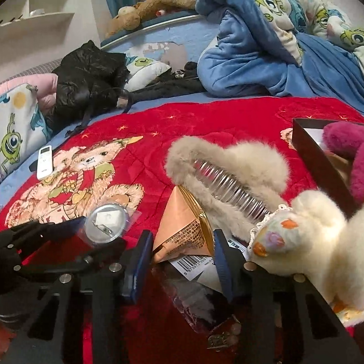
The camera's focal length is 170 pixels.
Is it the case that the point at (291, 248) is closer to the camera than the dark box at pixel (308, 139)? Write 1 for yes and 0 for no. 1
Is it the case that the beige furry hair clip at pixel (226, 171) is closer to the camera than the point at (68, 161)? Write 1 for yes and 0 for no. 1
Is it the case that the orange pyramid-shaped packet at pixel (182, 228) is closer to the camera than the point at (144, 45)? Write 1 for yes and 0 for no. 1
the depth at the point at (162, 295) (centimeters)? Estimated at 9.9 cm.
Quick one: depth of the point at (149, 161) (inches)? Its depth is about 10.2 in.
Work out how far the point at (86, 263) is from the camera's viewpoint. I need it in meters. 0.101 m or so.
